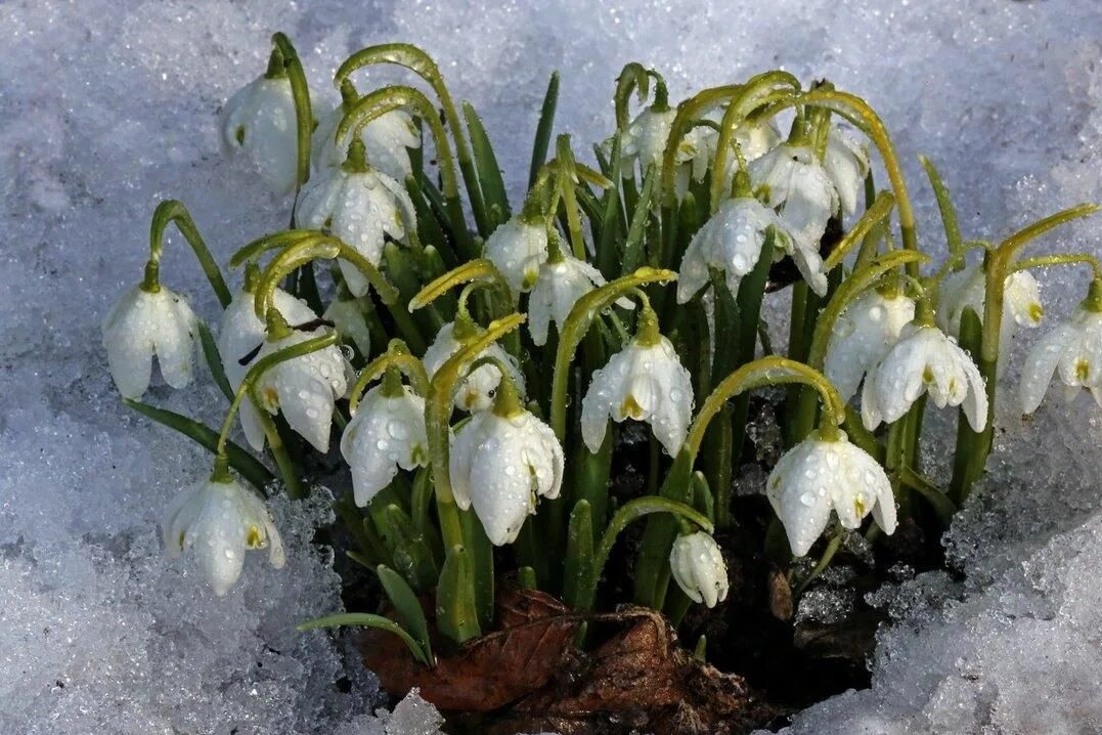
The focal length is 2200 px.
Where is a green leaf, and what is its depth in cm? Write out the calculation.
Position in the image: (209, 442)
Opposite edges: (125, 398), (272, 480)
Size in pixels = sqrt((272 - 125)**2 + (480 - 398)**2) = 168 px
Actual size ~ 3.0 cm
Depth = focal length * actual size / size in pixels = 2200 * 3.0 / 168 = 39.3 cm
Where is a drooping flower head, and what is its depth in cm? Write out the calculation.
Position in the image: (504, 466)
Opposite edges: (497, 544), (508, 380)
Size in pixels = sqrt((508 - 497)**2 + (544 - 380)**2) = 164 px
Actual size ~ 2.5 cm
Depth = focal length * actual size / size in pixels = 2200 * 2.5 / 164 = 33.5 cm
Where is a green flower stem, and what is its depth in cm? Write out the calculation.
Position in the image: (990, 342)
Opposite edges: (957, 504), (1032, 223)
Size in pixels = sqrt((1032 - 957)**2 + (504 - 223)**2) = 291 px
Actual size ~ 4.9 cm
Depth = focal length * actual size / size in pixels = 2200 * 4.9 / 291 = 37.0 cm
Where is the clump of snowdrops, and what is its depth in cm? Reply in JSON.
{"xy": [589, 337], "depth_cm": 37.8}
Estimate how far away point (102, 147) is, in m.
0.47
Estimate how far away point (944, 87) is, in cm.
49.8
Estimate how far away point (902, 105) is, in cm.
49.4
